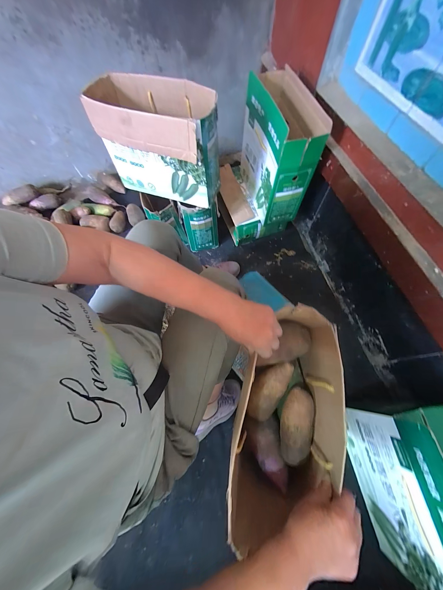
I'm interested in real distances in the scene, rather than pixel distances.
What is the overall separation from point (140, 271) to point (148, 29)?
3.081ft

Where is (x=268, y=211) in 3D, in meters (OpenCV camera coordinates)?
(0.178, -0.316, 0.757)

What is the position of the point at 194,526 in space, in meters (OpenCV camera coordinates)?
(-0.078, 0.661, 0.571)

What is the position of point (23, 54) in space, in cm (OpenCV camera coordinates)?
(-63.9, -77.7, 64.7)

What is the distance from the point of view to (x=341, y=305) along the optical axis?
0.795m

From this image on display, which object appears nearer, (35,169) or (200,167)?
(200,167)

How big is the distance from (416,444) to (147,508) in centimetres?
50.5

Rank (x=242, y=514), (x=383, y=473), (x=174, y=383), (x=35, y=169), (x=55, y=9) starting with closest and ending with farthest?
(x=174, y=383)
(x=242, y=514)
(x=383, y=473)
(x=55, y=9)
(x=35, y=169)

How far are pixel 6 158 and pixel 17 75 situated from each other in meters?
0.365

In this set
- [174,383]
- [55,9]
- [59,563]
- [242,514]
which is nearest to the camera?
[59,563]

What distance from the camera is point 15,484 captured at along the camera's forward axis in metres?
0.131

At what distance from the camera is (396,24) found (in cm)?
44.1

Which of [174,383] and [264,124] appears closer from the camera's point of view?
[174,383]

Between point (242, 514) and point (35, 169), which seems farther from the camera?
point (35, 169)

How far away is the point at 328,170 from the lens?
0.633m

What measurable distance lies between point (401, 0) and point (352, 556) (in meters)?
1.001

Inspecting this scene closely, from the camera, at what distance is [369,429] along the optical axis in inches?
20.12

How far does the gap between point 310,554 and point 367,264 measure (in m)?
0.674

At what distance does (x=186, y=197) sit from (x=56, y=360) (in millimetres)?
633

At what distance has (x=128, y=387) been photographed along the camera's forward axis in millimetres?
248

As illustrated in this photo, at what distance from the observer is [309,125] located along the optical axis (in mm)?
597

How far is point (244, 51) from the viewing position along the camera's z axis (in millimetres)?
811

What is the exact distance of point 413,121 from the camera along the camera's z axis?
0.455 m
